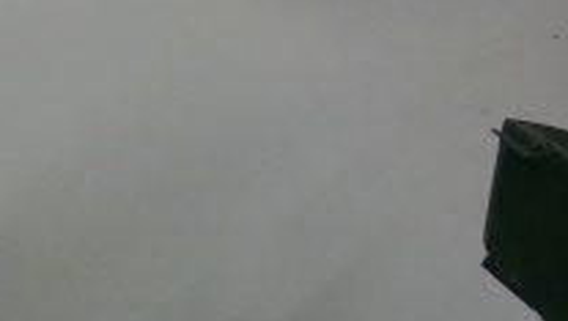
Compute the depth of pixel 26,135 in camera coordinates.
approximately 18.9 cm
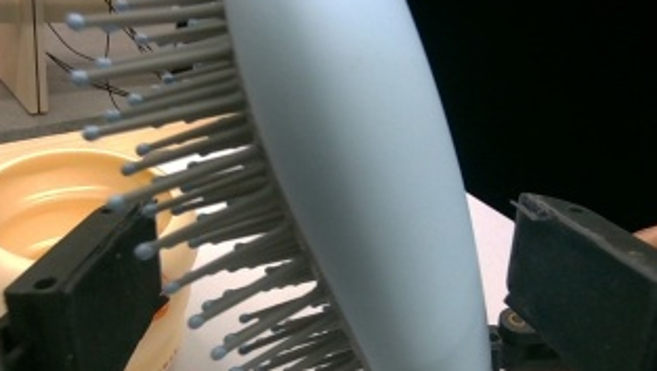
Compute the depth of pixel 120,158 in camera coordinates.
approximately 22.7 cm
